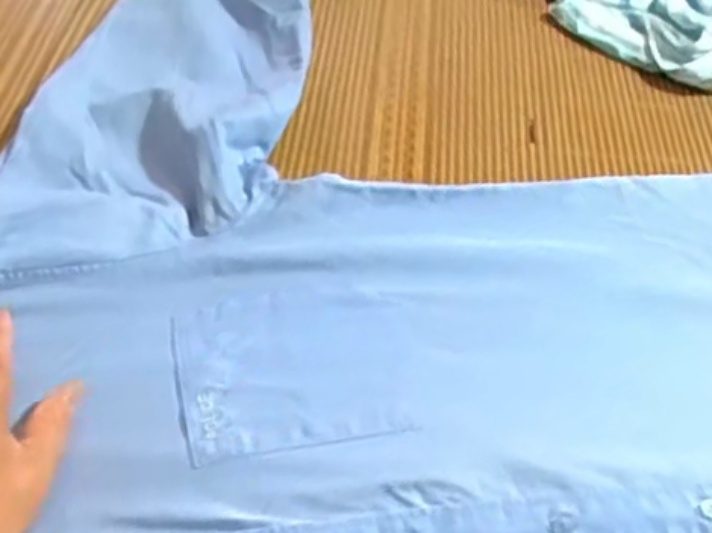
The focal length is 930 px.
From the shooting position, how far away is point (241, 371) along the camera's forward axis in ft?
1.771

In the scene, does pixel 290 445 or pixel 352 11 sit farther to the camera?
pixel 352 11

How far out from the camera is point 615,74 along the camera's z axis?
0.771 metres

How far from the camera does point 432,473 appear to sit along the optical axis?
0.486 meters

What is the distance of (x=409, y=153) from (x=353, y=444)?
261 mm

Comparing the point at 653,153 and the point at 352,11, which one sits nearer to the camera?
the point at 653,153

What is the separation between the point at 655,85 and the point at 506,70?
4.92 inches

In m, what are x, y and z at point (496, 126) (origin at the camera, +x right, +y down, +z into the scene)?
(0.109, -0.109, 0.716)

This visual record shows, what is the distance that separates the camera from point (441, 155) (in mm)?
687

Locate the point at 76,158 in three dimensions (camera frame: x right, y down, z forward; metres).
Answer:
(-0.191, -0.074, 0.648)

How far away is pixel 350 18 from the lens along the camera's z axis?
0.809 metres

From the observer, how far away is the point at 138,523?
18.53 inches

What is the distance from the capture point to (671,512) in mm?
476

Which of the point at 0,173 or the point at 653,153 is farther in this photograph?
the point at 653,153

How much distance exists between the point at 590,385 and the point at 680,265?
4.84 inches

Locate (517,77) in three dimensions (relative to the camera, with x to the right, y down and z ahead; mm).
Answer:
(133, -155, 759)

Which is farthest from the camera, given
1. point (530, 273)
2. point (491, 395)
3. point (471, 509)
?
point (530, 273)

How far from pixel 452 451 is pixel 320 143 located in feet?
0.926

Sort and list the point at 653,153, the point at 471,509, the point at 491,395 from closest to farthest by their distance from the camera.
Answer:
1. the point at 471,509
2. the point at 491,395
3. the point at 653,153

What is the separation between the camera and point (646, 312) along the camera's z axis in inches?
22.59

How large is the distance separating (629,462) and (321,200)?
0.256 metres

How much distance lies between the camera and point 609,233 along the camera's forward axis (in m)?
0.613
